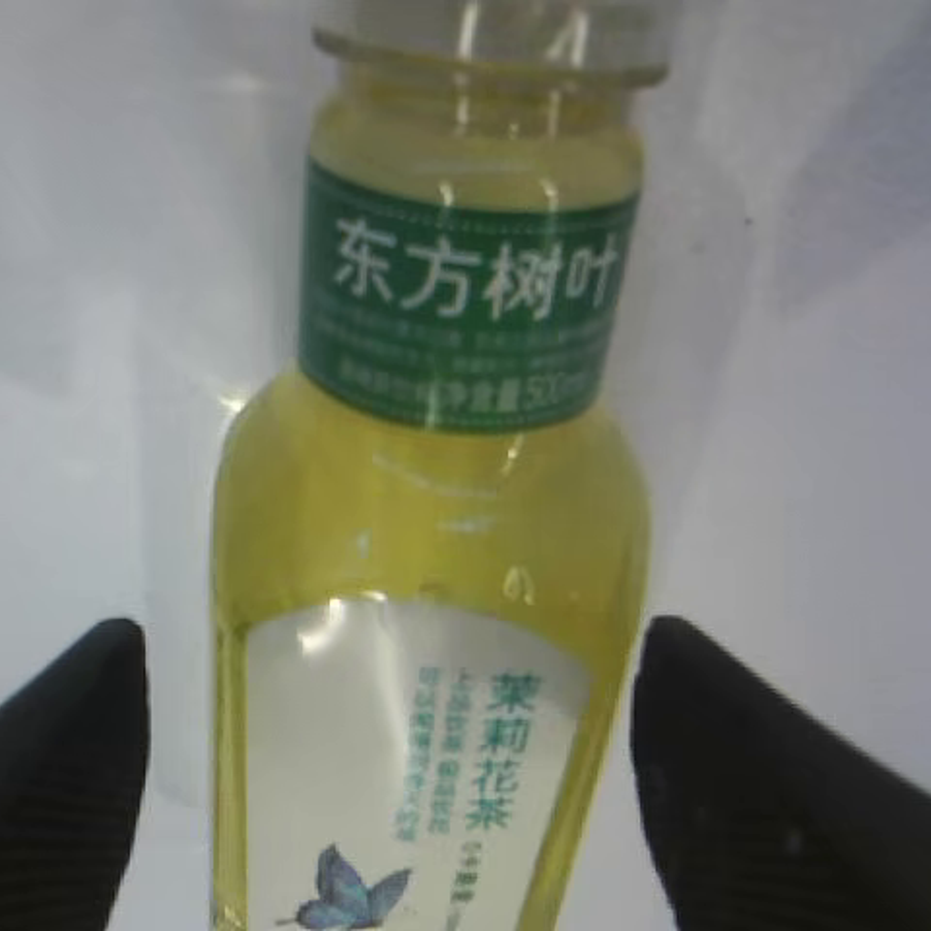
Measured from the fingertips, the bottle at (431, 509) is 2.5 cm away.
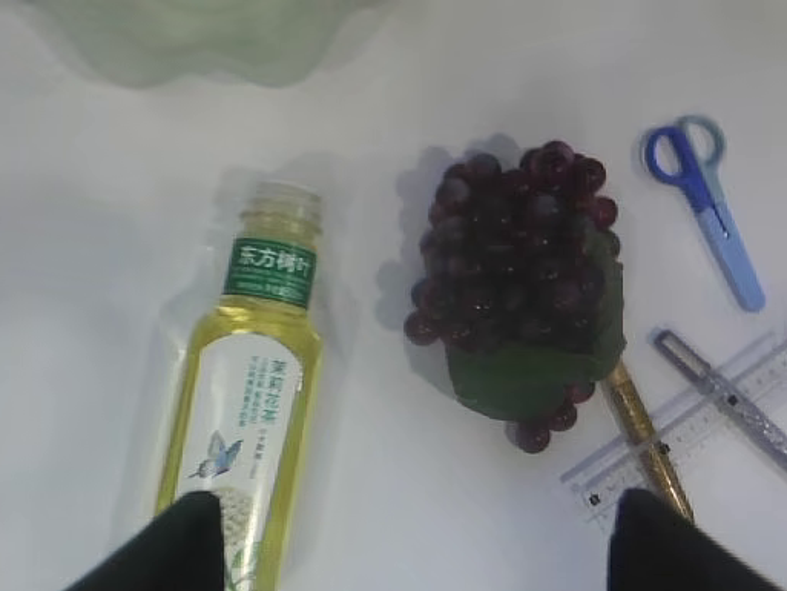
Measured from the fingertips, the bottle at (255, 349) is 22.1 cm away.
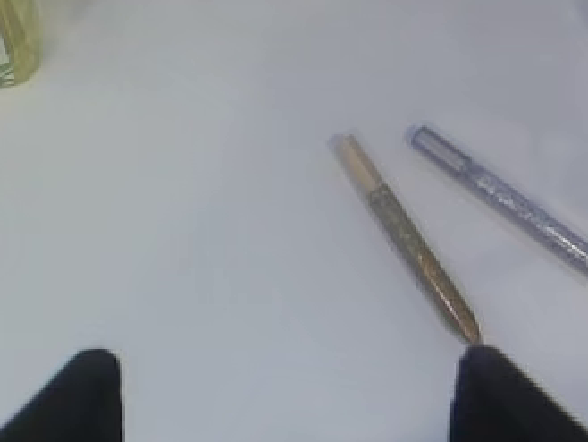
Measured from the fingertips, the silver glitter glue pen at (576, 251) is 38.4 cm away.
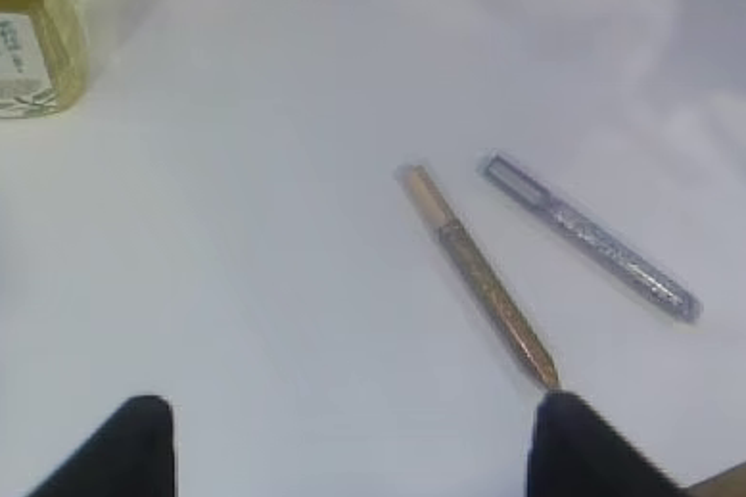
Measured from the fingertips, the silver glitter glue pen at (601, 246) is 37.4 cm away.
